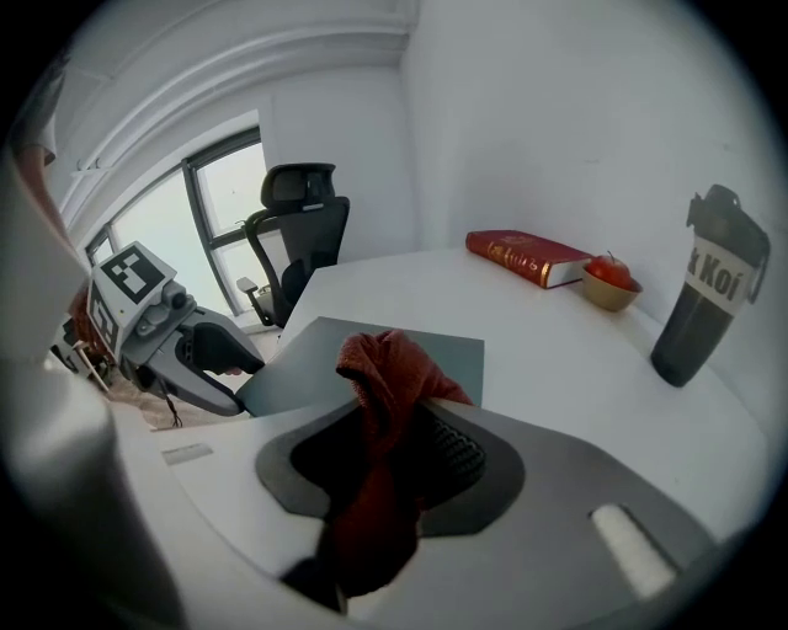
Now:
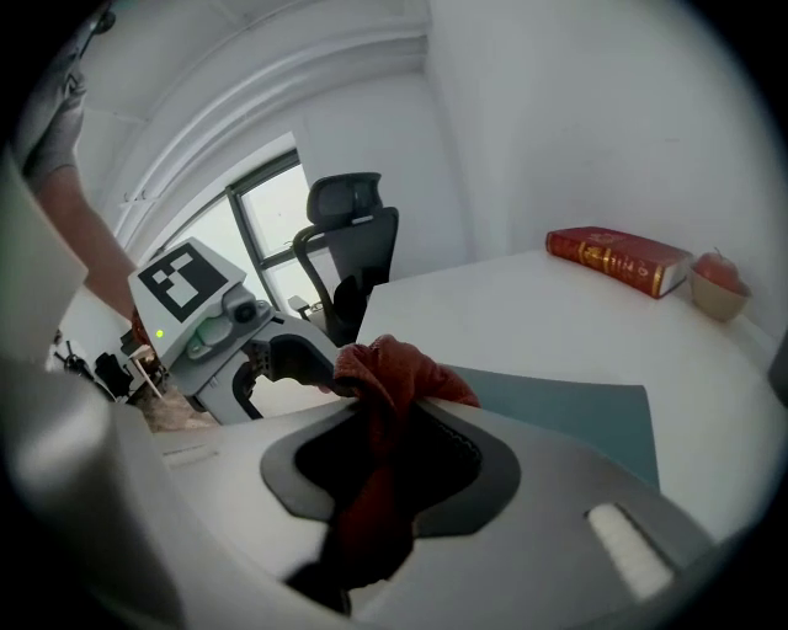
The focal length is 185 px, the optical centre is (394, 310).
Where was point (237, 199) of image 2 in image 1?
[192, 173]
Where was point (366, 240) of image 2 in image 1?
[316, 226]
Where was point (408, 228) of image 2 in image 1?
[360, 215]
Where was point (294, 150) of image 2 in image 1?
[257, 128]
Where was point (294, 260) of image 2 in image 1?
[245, 240]
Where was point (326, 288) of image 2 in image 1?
[275, 271]
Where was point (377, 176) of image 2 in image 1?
[332, 167]
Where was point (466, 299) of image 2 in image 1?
[382, 281]
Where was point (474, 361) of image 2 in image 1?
[371, 321]
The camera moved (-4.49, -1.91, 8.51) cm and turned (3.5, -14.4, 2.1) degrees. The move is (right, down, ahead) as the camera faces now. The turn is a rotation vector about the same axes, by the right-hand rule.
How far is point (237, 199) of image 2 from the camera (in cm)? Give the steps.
Same point in image 1: (192, 173)
Lens distortion: too large to triangulate
Depth ≈ 139.3 cm
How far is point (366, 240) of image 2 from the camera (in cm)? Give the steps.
Same point in image 1: (316, 226)
Lens distortion: small
With the camera's turn undone = (316, 226) rotated by (-3.5, 14.4, -2.1) degrees = (365, 246)
Shift in y = 246 - 240 = 6 px, too small to triangulate
Depth ≈ 81.9 cm
